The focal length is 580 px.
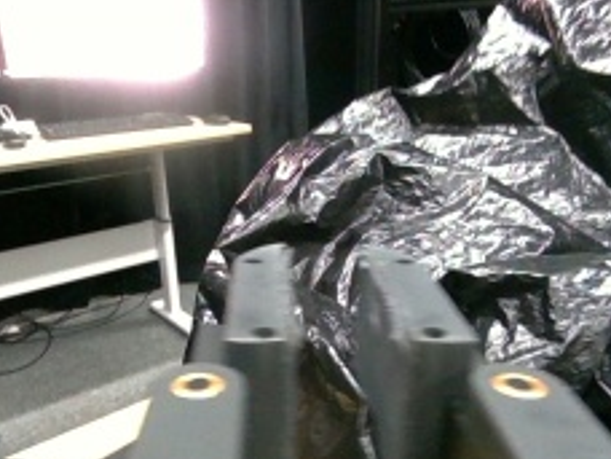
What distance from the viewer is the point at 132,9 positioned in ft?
5.776

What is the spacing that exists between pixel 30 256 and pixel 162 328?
1.648ft

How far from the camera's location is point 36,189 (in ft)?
5.886

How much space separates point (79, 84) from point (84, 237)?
0.487 metres

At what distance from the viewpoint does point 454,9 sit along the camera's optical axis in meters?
1.323

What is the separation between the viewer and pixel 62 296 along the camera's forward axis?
6.884 ft

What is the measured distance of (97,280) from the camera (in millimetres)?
2158

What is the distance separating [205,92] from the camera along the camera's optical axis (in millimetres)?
2082

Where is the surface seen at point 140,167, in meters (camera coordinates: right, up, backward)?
(-0.558, 0.206, -1.943)

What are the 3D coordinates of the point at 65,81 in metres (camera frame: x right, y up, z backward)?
(-0.755, 0.462, -1.806)

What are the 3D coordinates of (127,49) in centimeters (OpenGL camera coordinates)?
(-54.9, 54.9, -178.3)

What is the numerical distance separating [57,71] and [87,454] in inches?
57.96

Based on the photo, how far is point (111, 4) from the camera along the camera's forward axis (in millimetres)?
1727

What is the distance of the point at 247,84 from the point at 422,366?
2.161 meters

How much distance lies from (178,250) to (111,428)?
69.38 inches

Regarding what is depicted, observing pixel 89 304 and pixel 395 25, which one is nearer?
pixel 395 25

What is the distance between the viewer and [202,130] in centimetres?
165.1

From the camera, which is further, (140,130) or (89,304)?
(89,304)

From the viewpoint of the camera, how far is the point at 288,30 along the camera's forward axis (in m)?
2.120

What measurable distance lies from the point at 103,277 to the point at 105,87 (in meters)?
0.715
